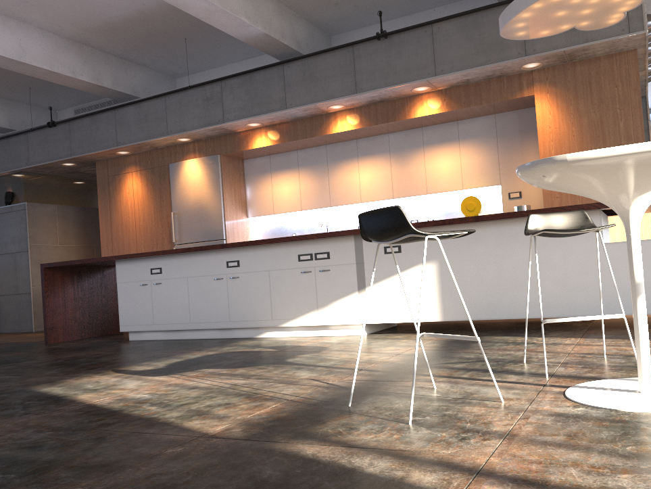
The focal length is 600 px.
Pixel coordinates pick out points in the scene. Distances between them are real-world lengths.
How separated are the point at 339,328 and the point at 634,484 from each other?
419cm

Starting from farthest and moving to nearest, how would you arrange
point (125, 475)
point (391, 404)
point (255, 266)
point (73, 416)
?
point (255, 266) → point (73, 416) → point (391, 404) → point (125, 475)

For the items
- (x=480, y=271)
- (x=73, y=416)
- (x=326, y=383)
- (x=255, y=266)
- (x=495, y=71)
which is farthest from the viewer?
(x=495, y=71)

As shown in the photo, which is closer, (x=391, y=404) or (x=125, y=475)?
(x=125, y=475)

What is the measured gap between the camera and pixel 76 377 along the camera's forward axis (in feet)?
13.8

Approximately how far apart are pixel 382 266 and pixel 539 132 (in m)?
2.76

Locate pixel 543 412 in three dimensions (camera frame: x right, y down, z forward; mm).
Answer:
(820, 629, 2199)

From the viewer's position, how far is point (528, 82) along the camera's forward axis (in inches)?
266

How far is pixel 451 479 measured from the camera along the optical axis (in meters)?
1.58

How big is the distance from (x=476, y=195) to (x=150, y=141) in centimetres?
475

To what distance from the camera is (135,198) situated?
967 centimetres

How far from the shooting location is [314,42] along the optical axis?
8194 millimetres

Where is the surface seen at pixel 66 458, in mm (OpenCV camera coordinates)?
(-909, 752, 2137)

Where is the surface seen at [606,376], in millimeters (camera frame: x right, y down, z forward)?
(1325, 621, 2748)

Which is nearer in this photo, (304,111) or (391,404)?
(391,404)

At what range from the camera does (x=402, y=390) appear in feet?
9.24

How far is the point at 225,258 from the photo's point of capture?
6.15m

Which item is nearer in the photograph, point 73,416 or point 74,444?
point 74,444

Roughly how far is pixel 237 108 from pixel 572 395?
658 centimetres

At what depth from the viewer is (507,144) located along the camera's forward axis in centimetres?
739

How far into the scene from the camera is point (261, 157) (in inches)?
361

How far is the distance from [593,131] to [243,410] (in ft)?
17.5

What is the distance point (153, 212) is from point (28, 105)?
352 centimetres
